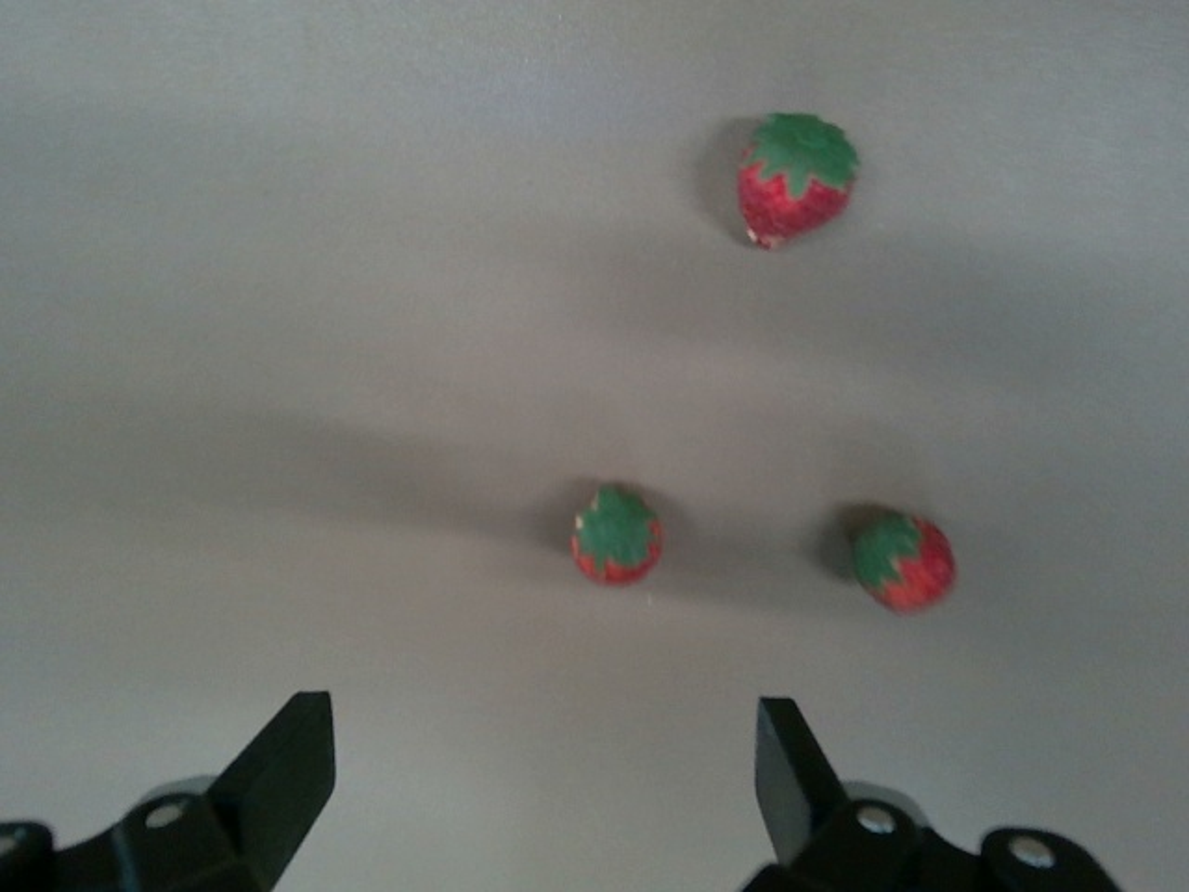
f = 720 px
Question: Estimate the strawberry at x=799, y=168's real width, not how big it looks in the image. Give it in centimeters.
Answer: 3.1 centimeters

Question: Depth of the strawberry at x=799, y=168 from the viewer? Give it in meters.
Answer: 0.192 meters

